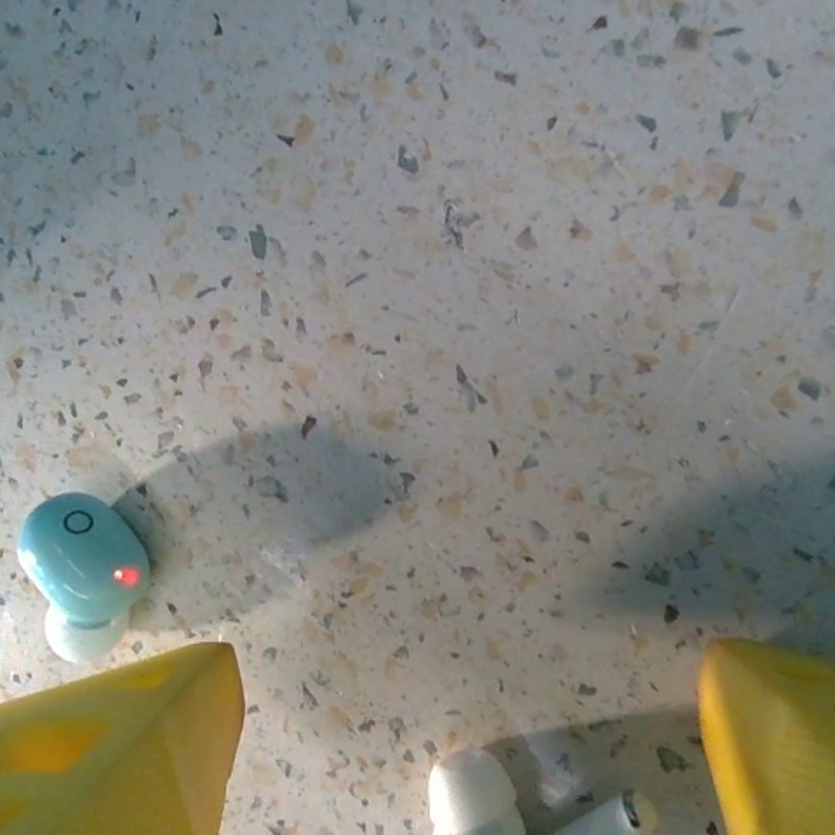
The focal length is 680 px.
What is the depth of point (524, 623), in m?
0.10
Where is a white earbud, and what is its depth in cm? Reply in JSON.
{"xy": [501, 804], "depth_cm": 10.0}
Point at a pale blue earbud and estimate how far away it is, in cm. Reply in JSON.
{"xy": [84, 564], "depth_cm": 10.3}
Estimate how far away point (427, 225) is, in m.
0.10
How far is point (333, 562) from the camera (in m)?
0.11
